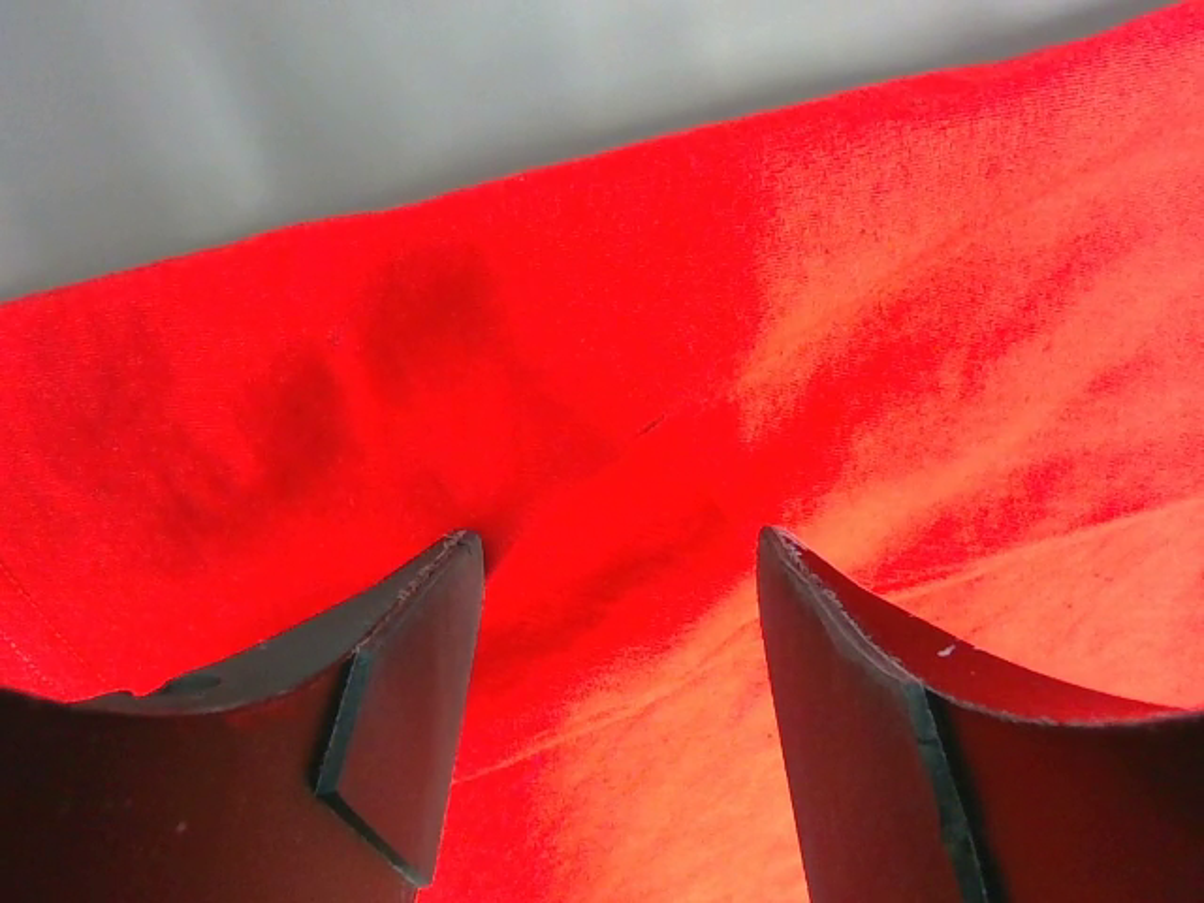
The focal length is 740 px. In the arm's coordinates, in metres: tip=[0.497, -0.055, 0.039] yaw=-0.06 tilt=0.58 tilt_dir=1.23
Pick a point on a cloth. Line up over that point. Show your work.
Cloth: pixel (888, 320)
Going straight down, the gripper lands at: (607, 525)
Offset right in the picture ≈ 0.061 m
Offset up in the picture ≈ 0.043 m
Picture right, in the arm's axes = (cos(yaw), sin(yaw)) = (cos(-0.06), sin(-0.06)) = (0.998, -0.060)
Picture up, in the arm's axes = (-sin(yaw), cos(yaw)) = (0.060, 0.998)
Move = offset right × picture right + offset up × picture up = 0.061 × (0.998, -0.060) + 0.043 × (0.060, 0.998) = (0.063, 0.039) m
Target = tip + move = (0.497, -0.055) + (0.063, 0.039) = (0.560, -0.016) m
Distance to move = √(0.063² + 0.039²) = 0.074 m
Already lined up (within 0.02 m)? 0.074 ≥ 0.02, so no
